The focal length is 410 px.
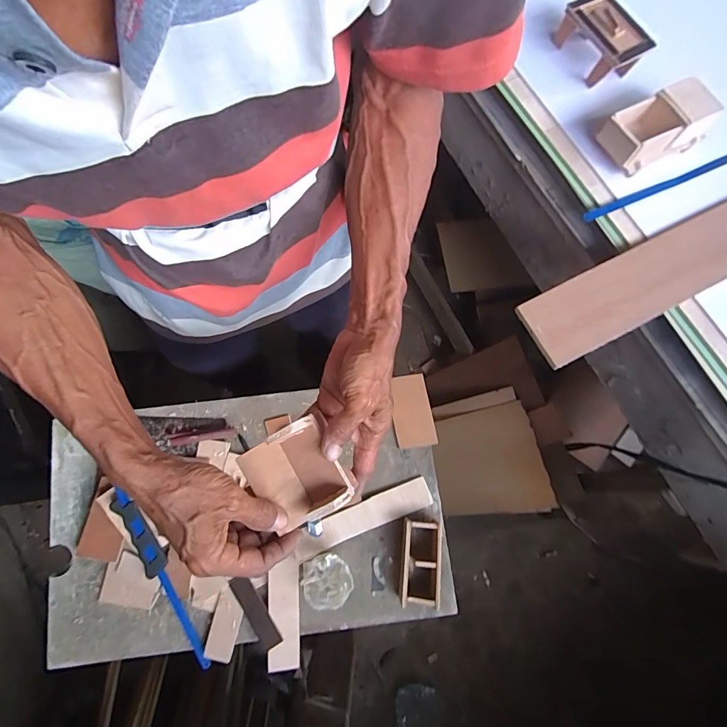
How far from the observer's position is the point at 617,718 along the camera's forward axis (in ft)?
3.256

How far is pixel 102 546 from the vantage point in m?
0.548

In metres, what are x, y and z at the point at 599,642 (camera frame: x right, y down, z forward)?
(0.603, 0.720, 1.071)

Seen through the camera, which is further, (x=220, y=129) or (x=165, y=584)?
(x=165, y=584)

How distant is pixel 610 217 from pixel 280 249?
439 millimetres

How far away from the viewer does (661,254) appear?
0.538 m

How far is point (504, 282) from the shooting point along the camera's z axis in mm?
1155

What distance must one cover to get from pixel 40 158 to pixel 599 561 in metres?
1.423

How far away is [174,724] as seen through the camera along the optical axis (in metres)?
0.816

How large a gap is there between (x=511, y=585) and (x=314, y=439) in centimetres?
103.4

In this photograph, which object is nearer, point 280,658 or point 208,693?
point 280,658

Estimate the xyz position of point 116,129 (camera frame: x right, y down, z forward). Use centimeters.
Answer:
(-11.9, -11.2, 19.1)

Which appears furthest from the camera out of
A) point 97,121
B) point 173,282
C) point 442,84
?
point 173,282

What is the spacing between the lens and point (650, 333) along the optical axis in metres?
0.563

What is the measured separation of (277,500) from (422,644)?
0.989 meters

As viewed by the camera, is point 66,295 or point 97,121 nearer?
point 97,121

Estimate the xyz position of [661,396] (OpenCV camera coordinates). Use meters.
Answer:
(0.412, 0.047, 0.595)

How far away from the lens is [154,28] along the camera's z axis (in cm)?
14.9

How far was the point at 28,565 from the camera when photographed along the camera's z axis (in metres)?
0.982

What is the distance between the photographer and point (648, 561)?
1.166 m

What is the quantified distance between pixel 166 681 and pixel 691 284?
1.264 meters

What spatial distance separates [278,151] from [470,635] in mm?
1265

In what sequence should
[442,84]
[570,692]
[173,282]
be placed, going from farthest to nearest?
[570,692]
[173,282]
[442,84]
